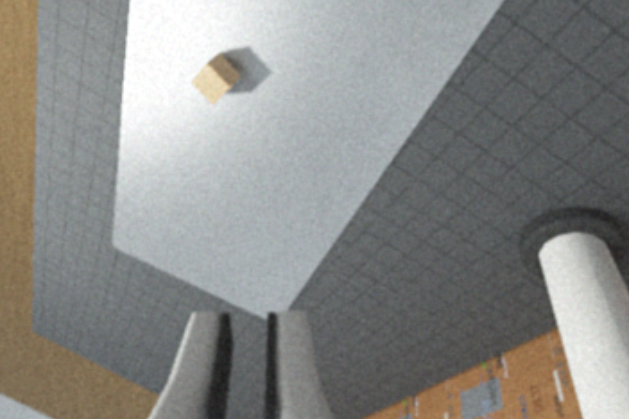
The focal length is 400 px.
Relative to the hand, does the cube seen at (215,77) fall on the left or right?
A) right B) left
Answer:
B)
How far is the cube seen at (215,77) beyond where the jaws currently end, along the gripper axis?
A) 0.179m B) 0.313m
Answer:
B)
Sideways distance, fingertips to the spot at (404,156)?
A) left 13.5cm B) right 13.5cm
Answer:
B)
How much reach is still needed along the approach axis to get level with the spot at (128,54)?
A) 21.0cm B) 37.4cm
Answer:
B)
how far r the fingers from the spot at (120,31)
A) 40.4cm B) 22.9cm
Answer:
A)
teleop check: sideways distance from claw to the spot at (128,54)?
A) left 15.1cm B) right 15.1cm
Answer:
A)
